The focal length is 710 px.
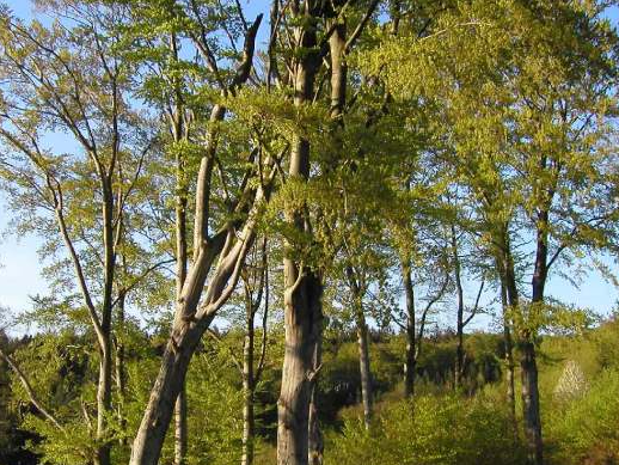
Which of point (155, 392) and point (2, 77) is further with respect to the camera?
point (2, 77)

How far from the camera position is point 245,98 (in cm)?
837

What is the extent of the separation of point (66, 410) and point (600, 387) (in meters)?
22.2

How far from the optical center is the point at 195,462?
620 inches

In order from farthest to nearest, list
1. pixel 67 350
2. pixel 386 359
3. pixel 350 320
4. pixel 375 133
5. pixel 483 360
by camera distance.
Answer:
1. pixel 483 360
2. pixel 386 359
3. pixel 67 350
4. pixel 350 320
5. pixel 375 133

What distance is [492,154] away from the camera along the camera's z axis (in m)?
17.3

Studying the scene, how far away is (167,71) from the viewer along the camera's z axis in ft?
33.9

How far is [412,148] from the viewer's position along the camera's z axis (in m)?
9.29

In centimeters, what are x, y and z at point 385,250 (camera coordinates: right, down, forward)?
(116, 27, 1111)

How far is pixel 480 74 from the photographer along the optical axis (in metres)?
9.14

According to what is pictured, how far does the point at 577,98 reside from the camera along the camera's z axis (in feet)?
57.7

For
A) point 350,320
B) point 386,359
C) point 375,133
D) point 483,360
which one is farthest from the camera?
point 483,360

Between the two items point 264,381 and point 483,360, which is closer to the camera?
point 264,381

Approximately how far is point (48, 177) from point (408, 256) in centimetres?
780

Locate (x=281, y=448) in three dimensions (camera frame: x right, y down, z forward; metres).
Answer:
(-0.36, 2.73, 9.17)

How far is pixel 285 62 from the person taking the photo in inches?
483

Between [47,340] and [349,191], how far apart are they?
372 inches

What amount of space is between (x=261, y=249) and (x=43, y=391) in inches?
238

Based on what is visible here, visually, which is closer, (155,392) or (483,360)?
(155,392)

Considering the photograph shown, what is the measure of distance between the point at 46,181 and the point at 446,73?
871 centimetres

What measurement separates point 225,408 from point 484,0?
39.1 feet

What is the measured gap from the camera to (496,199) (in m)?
18.0

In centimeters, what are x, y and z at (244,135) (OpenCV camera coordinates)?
(-92, -137, 998)
